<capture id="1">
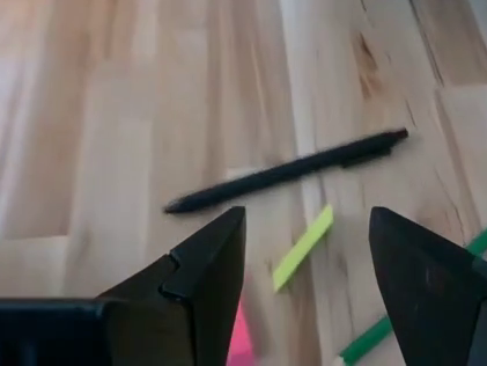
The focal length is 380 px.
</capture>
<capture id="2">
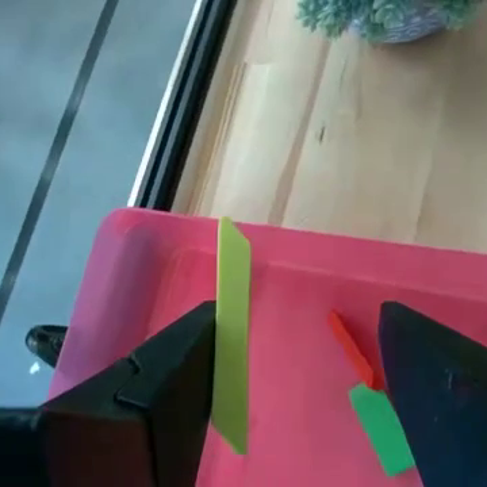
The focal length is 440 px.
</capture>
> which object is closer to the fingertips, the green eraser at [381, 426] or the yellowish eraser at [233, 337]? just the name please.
the yellowish eraser
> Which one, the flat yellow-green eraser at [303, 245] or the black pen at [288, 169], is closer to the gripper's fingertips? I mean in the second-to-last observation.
the flat yellow-green eraser
